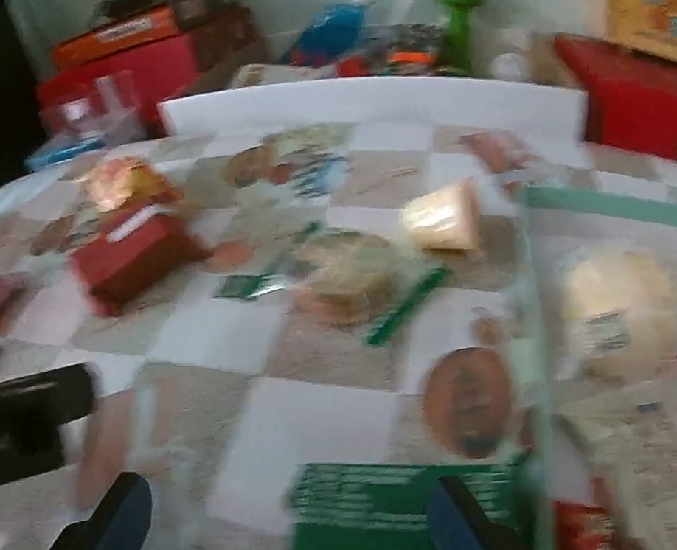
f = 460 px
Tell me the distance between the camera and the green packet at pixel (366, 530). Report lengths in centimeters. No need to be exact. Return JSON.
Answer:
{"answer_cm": 11}
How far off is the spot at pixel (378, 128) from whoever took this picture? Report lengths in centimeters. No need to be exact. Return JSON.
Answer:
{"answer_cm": 35}
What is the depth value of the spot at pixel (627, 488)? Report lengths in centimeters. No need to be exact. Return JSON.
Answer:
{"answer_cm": 11}
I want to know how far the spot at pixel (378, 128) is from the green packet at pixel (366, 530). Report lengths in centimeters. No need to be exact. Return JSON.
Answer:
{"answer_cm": 30}
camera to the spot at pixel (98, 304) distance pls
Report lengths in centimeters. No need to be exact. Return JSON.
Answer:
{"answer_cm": 22}
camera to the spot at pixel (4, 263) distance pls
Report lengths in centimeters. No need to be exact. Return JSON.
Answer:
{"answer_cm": 30}
